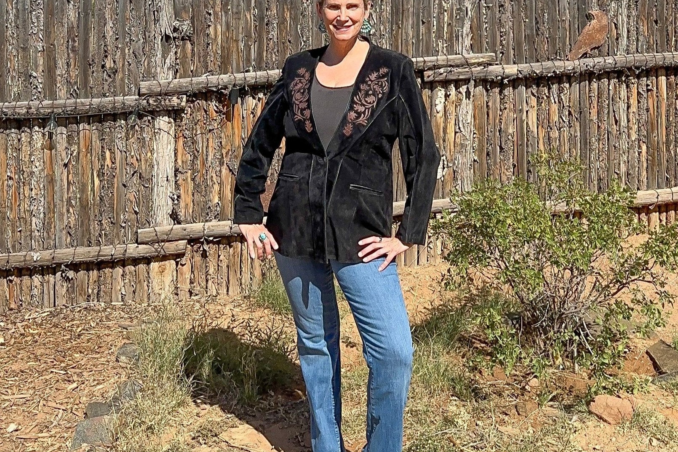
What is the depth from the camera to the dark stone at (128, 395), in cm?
483.2
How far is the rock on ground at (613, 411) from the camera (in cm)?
453.5
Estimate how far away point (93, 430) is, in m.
4.49
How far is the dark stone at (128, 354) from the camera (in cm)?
529.3
